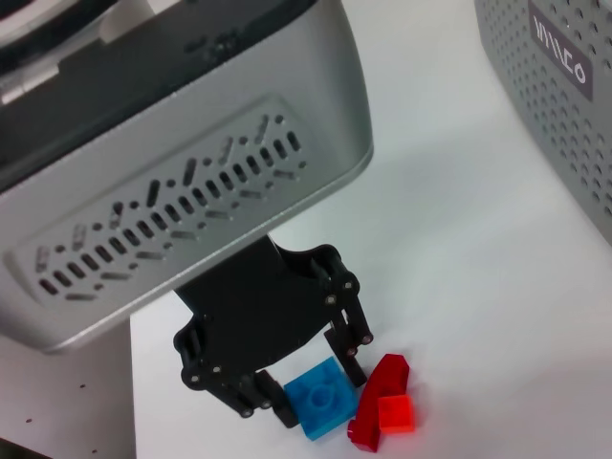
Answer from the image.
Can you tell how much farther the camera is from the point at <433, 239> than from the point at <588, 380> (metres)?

0.070

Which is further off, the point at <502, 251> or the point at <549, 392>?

point at <502, 251>

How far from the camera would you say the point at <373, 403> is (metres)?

0.290

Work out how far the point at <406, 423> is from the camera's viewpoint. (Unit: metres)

0.281

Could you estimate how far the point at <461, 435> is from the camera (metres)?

0.279

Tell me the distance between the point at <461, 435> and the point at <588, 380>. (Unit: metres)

0.064

